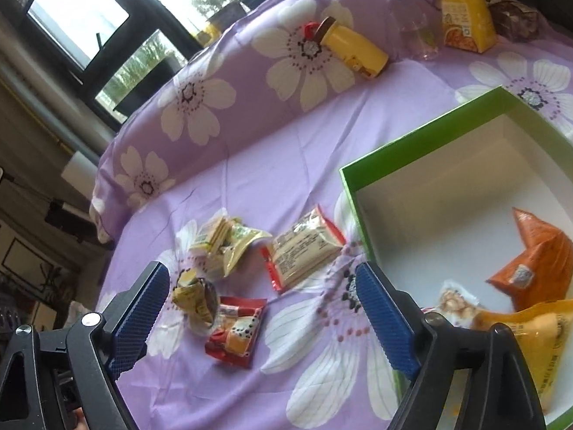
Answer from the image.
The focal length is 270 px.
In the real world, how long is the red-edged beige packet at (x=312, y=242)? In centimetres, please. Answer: It's 9.4 centimetres long.
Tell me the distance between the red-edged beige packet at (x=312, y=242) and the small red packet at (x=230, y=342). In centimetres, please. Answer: Roughly 14.4 centimetres in a straight line.
